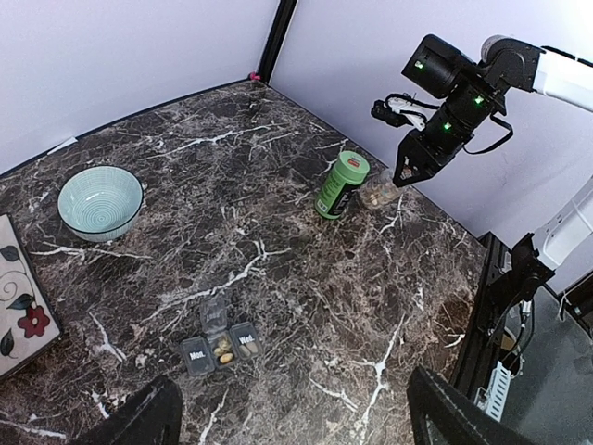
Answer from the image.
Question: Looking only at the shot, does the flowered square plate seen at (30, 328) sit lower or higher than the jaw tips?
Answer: higher

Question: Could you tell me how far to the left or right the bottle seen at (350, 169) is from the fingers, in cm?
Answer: right: 8.4 cm

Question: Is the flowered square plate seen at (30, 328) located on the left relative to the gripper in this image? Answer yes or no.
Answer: yes

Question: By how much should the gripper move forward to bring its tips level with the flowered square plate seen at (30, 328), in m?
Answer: approximately 0.122 m

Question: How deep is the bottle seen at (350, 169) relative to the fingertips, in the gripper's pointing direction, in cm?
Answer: approximately 37.5 cm

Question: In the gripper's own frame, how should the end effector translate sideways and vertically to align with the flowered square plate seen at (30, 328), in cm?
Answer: left: 28.6 cm, down: 12.1 cm

